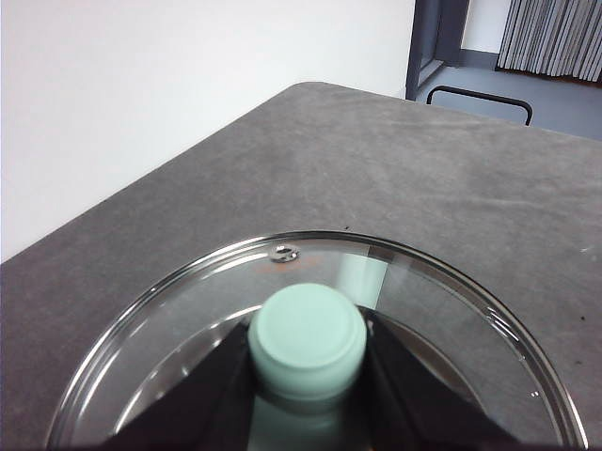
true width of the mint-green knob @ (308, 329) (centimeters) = 2.7
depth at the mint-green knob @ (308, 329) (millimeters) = 107
